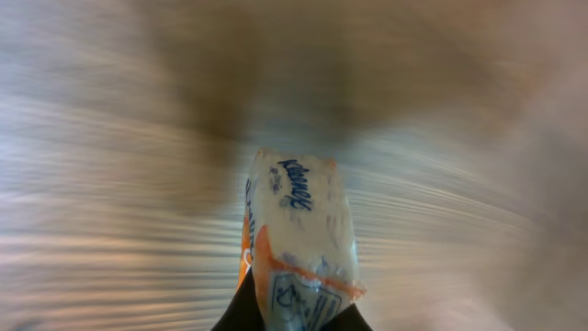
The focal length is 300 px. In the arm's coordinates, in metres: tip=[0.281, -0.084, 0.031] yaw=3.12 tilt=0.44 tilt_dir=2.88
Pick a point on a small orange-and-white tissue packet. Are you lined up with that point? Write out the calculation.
Small orange-and-white tissue packet: at (299, 229)
Where the gripper would land: (248, 192)
Offset right in the picture ≈ -0.003 m
Offset up in the picture ≈ 0.029 m (measured in the arm's xy plane; from this camera angle, the point appears below the landing spot)
Picture right, in the arm's axes = (cos(yaw), sin(yaw)) = (cos(3.12), sin(3.12)) = (-1.000, 0.022)
Picture up, in the arm's axes = (-sin(yaw), cos(yaw)) = (-0.022, -1.000)
Move = offset right × picture right + offset up × picture up = -0.003 × (-1.000, 0.022) + 0.029 × (-0.022, -1.000) = (0.002, -0.029) m
Goal = tip + move = (0.281, -0.084) + (0.002, -0.029) = (0.283, -0.113) m
Length of the move = √(0.002² + (-0.029)²) = 0.029 m
Lined up (within 0.02 m)? 0.029 ≥ 0.02, so no
